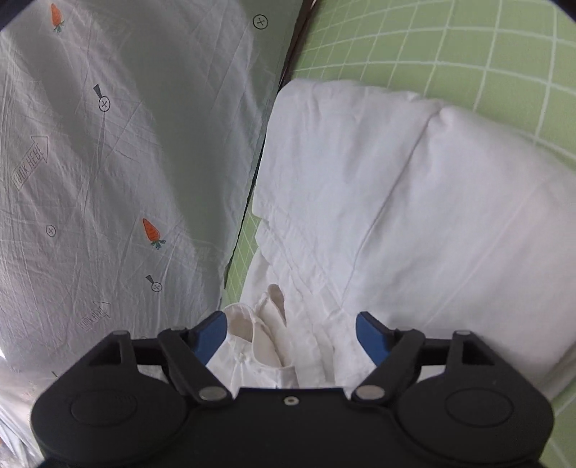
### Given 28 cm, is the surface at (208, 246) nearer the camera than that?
No

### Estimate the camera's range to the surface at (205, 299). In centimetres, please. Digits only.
61.0

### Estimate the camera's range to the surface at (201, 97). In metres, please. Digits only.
0.369

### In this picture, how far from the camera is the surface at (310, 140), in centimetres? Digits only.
22.2

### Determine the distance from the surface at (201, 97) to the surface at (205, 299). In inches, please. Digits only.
17.5

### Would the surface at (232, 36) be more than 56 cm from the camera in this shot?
No

